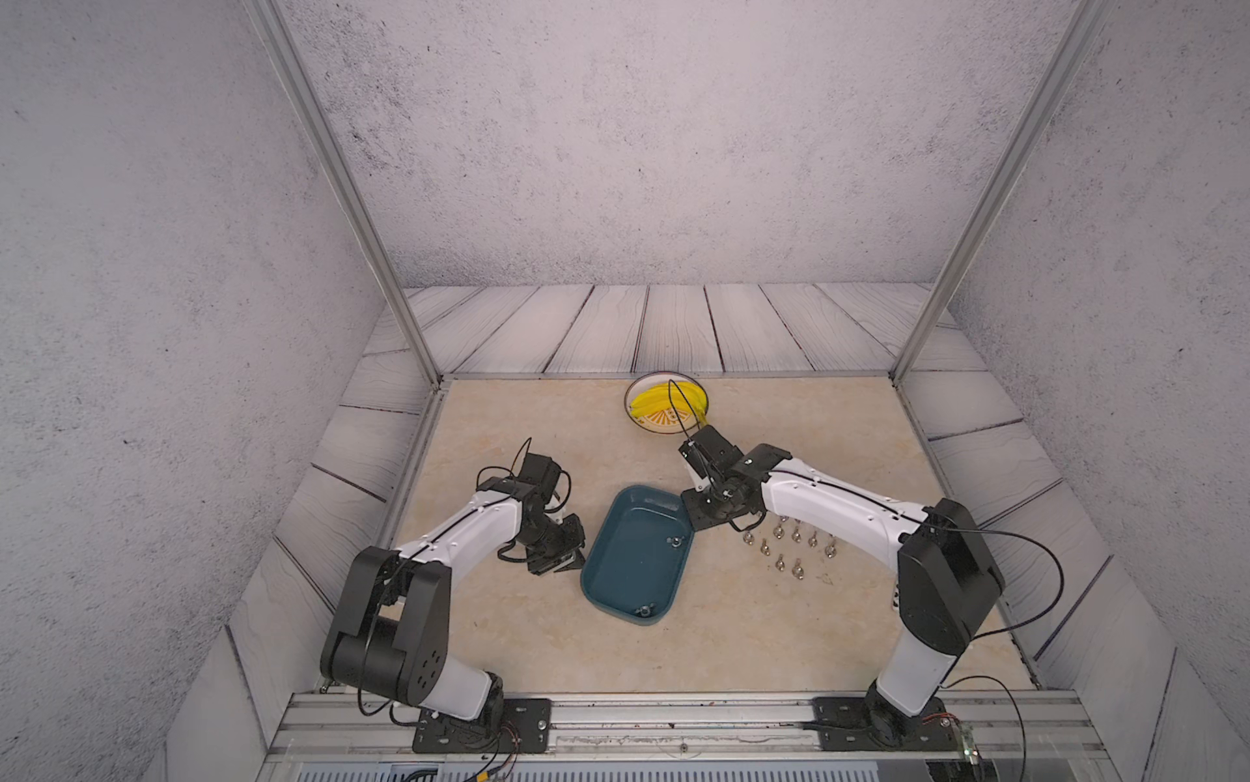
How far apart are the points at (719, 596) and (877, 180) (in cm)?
81.5
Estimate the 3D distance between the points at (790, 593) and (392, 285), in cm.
100.4
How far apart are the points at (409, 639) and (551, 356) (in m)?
0.865
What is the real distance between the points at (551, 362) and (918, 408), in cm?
92.5
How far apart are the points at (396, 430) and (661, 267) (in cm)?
67.1
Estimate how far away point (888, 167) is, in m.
0.894
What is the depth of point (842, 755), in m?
0.725
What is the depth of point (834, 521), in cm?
54.6
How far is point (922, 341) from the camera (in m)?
1.160
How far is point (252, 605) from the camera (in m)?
0.688
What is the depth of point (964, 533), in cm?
48.4
